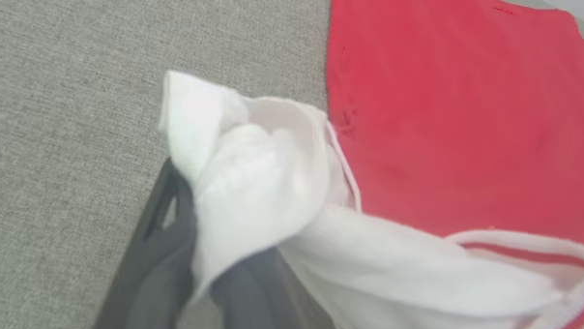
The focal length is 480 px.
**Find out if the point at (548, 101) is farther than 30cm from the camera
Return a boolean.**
true

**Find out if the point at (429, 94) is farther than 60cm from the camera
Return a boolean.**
false

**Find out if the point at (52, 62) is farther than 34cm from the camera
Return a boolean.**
false

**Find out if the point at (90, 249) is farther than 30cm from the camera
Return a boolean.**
false

